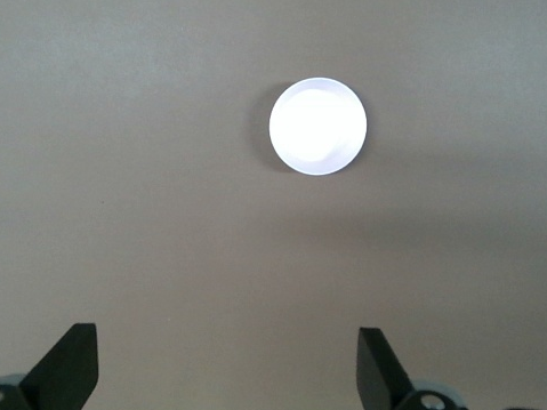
Camera-to-pixel [308, 266] range? No need to be exact. Tell me briefly.
62 cm or so.
Report the depth value at the white bowl located at [316, 128]. No need to be exact. Tell me briefly.
That's 58 cm.
I'd like the distance from the camera to pixel [507, 14]. No need to be exact. Tell me briefly.
Roughly 56 cm from the viewpoint.
What's the distance to pixel [181, 209] from the camera position? No need to be exact. Tell me briefly.
It's roughly 60 cm from the lens.
Estimate how far from the lens pixel [51, 168] is. No need to be exact. Tell me briefly.
Maybe 58 cm.
How far do you reckon the white bowl located at [316, 128] is from pixel [308, 266]? No need to be exact. Tell me briefly.
They're about 19 cm apart.
